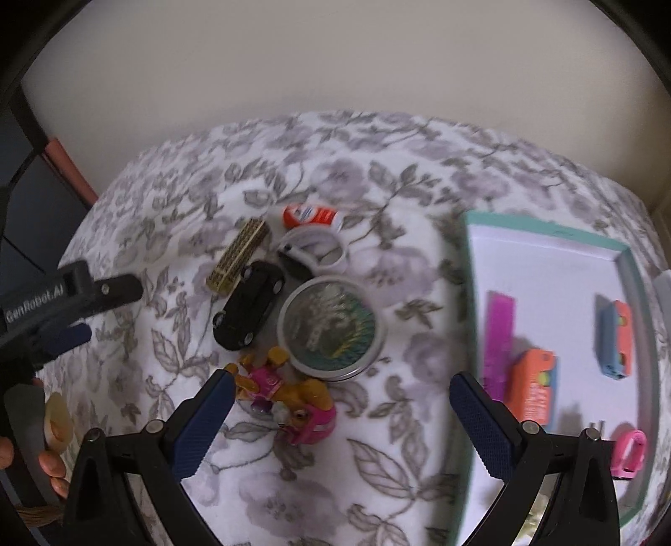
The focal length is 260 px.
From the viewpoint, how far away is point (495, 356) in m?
0.152

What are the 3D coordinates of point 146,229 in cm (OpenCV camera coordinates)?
(-28.7, -9.9, 29.5)

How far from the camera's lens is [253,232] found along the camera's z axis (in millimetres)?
225

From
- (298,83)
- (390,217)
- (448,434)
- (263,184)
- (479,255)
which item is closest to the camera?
(448,434)

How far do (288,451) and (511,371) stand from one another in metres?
0.163

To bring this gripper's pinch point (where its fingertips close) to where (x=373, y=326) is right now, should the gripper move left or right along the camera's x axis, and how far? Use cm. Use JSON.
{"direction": "right", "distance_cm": 1.9}

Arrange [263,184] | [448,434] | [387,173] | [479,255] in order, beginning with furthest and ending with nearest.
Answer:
[263,184]
[387,173]
[479,255]
[448,434]

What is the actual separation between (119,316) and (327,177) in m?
0.303

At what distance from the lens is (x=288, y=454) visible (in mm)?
153

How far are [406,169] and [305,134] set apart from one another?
17.0 cm

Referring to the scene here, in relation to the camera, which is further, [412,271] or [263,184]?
[263,184]

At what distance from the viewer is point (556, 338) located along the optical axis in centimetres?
15.1

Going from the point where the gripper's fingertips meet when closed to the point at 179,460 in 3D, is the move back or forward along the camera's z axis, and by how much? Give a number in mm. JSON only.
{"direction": "back", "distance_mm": 73}

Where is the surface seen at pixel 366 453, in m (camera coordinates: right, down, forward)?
(0.017, 0.103, 0.147)

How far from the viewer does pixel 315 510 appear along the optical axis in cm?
13.2

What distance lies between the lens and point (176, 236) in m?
0.269

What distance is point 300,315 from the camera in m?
0.166

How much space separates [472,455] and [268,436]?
13.6cm

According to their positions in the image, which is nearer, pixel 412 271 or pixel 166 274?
pixel 412 271

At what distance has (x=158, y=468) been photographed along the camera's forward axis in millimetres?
44

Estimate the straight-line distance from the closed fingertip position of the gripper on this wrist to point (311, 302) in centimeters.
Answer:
5.5

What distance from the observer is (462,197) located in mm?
226

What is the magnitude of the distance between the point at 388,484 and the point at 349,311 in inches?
4.72

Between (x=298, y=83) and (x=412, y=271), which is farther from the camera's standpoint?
(x=298, y=83)

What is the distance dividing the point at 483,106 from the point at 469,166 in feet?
0.494

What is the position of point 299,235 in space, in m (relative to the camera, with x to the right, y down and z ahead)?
(-0.035, -0.050, 0.211)

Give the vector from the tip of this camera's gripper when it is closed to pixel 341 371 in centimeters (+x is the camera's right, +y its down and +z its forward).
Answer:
(-0.1, 0.6, 1.4)
